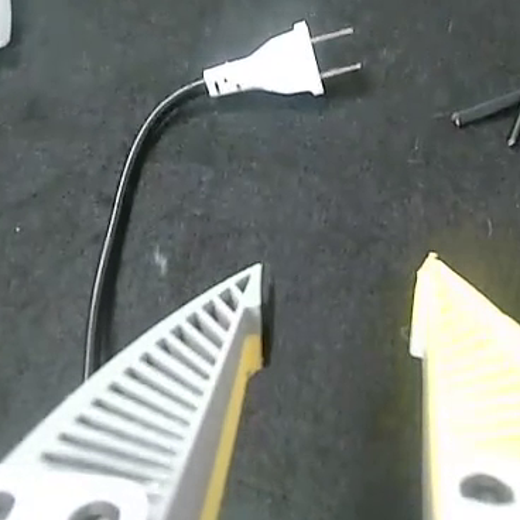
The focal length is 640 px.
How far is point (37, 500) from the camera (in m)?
0.071
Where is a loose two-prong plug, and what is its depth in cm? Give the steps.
Position in the image: (276, 72)
Opposite edges: (281, 33), (282, 94)
Apparent span = √((282 − 281)² + (94 − 33)²) = 61 px
Physical span ≈ 2.0 cm
Distance = focal length × physical span ÷ apparent span = 640 × 2.0 ÷ 61 = 21.0 cm
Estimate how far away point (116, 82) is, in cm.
22.7
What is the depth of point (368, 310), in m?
0.183
